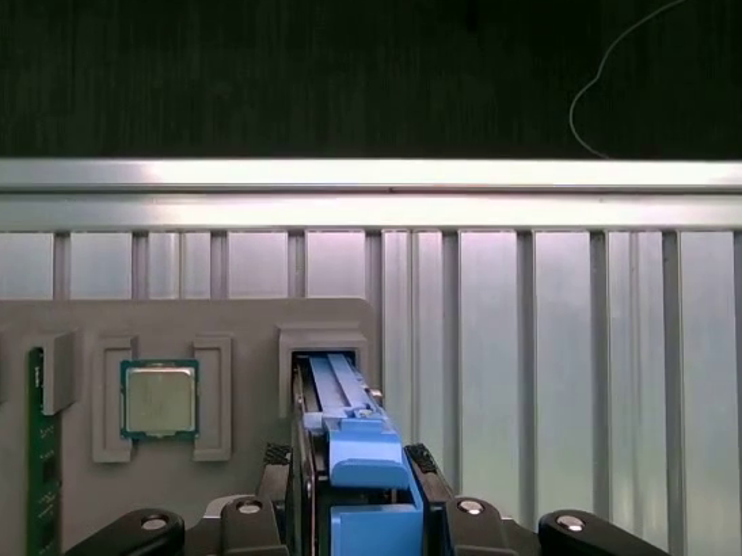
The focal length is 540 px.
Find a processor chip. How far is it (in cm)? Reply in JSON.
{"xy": [159, 387], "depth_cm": 24.8}
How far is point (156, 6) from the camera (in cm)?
108.8
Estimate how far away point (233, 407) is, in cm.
25.8
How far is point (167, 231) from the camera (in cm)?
27.0
